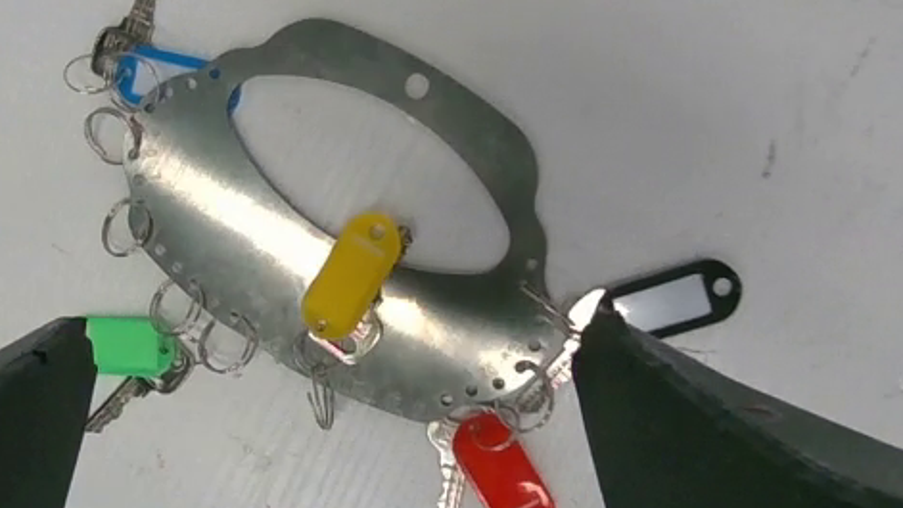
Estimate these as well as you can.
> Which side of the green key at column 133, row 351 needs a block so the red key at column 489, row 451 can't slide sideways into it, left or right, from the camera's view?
right
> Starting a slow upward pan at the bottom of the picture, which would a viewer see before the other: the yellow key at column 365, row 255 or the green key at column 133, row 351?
the green key
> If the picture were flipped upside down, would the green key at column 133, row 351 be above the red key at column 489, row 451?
no
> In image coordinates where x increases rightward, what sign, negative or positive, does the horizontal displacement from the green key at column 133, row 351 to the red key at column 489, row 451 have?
positive
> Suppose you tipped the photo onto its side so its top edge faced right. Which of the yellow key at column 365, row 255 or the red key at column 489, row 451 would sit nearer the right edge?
the yellow key
